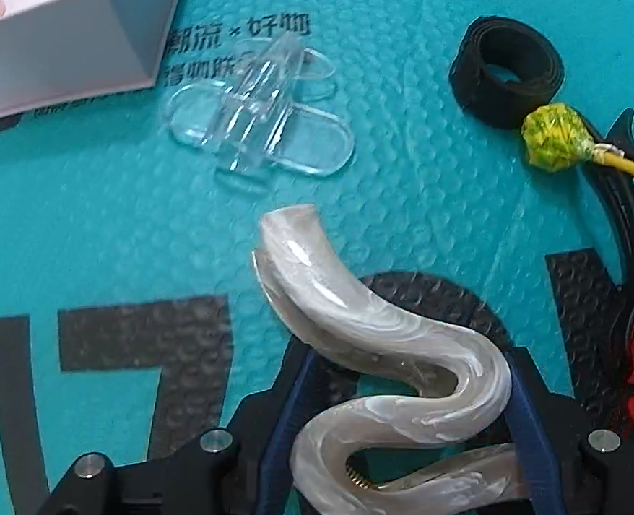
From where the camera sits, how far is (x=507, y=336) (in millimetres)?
142

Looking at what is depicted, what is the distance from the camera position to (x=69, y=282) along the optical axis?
0.152 metres

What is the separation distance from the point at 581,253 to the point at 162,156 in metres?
0.167

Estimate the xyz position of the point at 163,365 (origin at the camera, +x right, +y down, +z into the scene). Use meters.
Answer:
(-0.054, 0.037, 0.143)

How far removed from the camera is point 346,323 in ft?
0.350

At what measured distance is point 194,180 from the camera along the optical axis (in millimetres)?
160

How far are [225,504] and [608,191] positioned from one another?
163 millimetres

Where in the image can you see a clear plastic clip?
(262, 111)

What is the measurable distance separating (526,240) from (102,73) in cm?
18.4

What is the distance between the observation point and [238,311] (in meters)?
0.147

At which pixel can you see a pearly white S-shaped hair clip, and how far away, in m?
(385,365), 0.113 m

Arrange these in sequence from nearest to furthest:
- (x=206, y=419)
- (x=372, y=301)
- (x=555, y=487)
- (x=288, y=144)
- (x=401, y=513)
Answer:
(x=555, y=487), (x=401, y=513), (x=372, y=301), (x=206, y=419), (x=288, y=144)

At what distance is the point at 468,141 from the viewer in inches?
6.35

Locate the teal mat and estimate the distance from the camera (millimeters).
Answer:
(45, 221), 159 millimeters

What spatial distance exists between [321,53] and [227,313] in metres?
0.112

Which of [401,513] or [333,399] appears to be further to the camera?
[333,399]

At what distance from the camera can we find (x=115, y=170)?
0.163 metres

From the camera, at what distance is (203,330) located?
0.478 feet

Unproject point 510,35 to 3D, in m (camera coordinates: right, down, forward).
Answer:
(0.074, -0.090, 0.150)

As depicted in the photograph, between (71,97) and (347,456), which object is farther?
(71,97)
